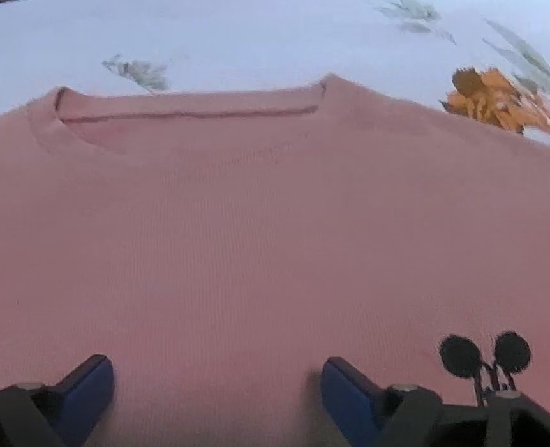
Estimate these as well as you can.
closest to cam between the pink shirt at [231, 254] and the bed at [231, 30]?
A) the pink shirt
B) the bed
A)
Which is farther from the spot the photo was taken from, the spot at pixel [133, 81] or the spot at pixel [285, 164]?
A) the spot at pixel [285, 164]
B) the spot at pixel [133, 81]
B)
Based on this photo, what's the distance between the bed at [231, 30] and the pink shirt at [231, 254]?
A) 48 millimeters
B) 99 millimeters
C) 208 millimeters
C)
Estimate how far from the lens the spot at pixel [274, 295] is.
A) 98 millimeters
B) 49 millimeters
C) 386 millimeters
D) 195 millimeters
D)
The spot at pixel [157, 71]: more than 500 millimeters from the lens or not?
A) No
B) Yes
A)
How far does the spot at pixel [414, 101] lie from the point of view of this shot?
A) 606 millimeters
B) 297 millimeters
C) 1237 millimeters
B)
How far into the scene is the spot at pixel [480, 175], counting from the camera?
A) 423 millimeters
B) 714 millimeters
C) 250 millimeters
C)
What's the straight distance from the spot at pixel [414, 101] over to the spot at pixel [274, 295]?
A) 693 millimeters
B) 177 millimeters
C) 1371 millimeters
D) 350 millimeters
B)
